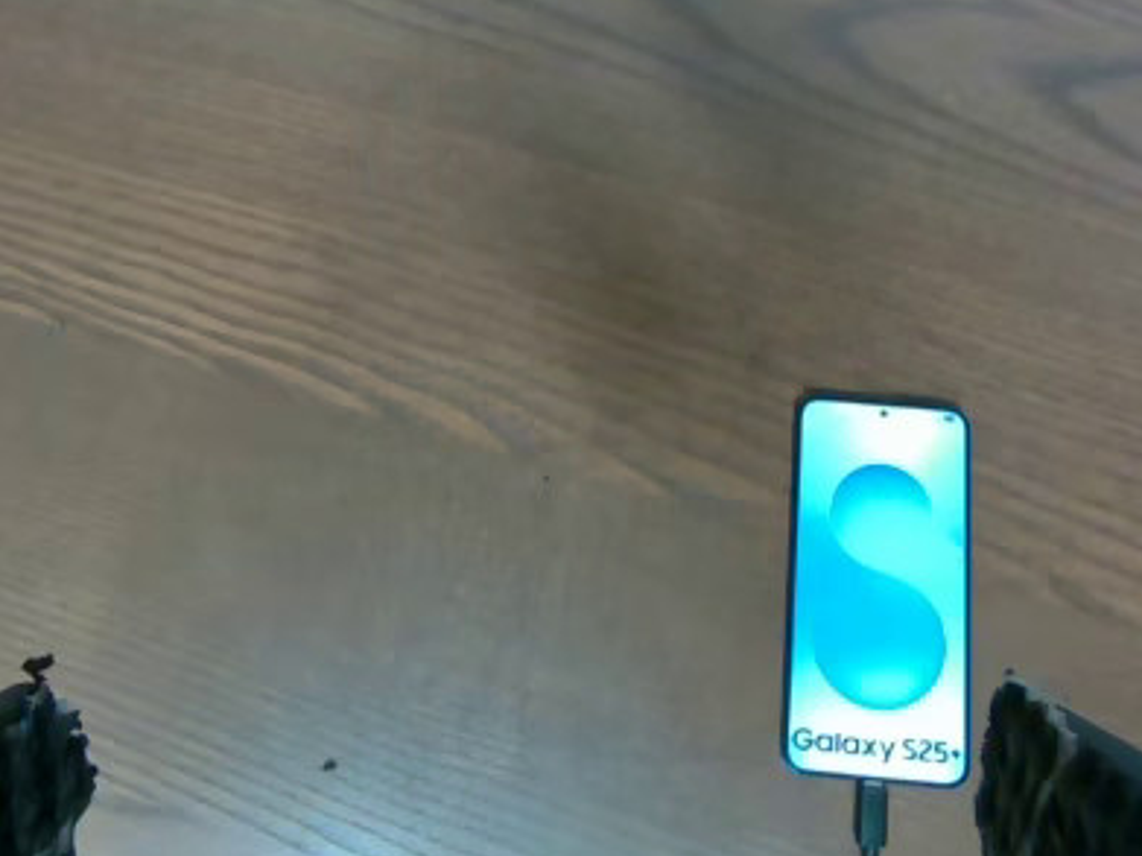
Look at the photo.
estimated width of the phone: 7.7 centimeters
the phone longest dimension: 15.8 centimeters
